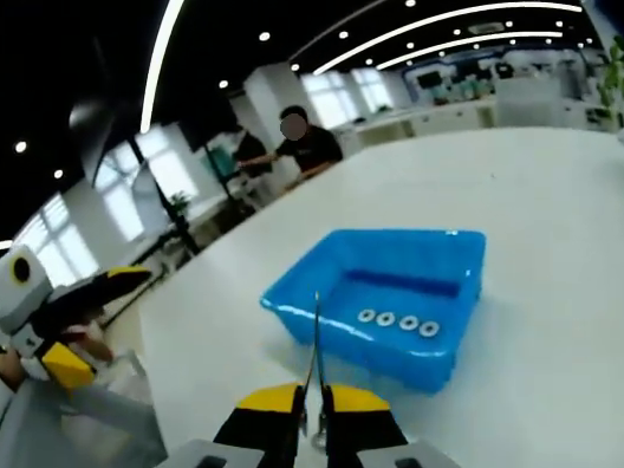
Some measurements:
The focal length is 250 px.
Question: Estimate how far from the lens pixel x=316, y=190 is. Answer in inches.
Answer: The distance from the camera to pixel x=316, y=190 is 29.6 in.

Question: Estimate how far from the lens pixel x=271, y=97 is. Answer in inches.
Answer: The distance from the camera to pixel x=271, y=97 is 126.8 in.

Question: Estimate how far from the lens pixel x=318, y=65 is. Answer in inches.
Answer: The distance from the camera to pixel x=318, y=65 is 167.6 in.

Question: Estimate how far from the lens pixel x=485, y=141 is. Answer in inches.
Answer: The distance from the camera to pixel x=485, y=141 is 22.8 in.

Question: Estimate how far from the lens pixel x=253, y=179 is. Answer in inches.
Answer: The distance from the camera to pixel x=253, y=179 is 83.8 in.

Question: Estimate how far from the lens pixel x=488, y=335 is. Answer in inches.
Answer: The distance from the camera to pixel x=488, y=335 is 5.5 in.

